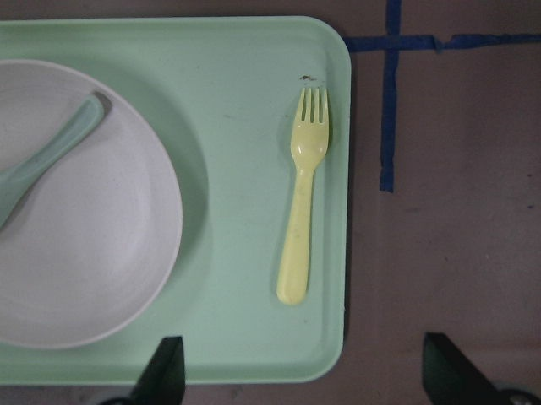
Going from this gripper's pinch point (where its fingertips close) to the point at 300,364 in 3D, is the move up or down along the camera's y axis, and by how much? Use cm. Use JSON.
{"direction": "down", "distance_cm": 7.9}

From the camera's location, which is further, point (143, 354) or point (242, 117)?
point (143, 354)

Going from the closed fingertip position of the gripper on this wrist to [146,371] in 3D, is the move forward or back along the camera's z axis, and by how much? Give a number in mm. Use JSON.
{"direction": "back", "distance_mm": 41}

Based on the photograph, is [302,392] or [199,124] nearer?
[199,124]

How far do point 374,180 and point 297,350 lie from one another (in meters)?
0.16

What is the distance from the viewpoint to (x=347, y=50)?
299 millimetres

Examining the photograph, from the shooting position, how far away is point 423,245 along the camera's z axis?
12.69 inches

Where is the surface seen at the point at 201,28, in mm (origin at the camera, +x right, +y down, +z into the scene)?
(-52, -130, 289)

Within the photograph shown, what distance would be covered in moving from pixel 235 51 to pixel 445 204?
0.674ft

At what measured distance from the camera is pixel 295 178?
0.31 meters

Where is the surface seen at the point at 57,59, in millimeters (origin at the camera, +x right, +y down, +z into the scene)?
(-161, -109, 294)

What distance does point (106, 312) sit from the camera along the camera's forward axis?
1.003 ft

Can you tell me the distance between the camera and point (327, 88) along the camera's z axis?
0.977 ft

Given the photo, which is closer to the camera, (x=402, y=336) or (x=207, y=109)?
(x=207, y=109)

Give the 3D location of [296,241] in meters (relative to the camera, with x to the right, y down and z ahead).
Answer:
(0.019, 0.030, 0.311)

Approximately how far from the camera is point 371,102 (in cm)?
30.4

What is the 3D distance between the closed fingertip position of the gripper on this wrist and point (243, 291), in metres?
0.17

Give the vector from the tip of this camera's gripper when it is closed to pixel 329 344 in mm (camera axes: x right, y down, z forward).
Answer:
(36, 60, 168)

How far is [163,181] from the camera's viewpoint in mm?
290

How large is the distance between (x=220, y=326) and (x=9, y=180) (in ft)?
0.65

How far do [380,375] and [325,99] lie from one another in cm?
23.7

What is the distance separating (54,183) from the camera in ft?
1.00

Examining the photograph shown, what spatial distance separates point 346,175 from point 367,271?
0.08 m

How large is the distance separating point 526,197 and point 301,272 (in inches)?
7.55

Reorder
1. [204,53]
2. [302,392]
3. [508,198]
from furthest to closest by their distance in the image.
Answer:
[302,392] → [508,198] → [204,53]

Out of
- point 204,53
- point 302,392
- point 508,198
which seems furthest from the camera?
point 302,392

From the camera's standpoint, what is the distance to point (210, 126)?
0.30 meters
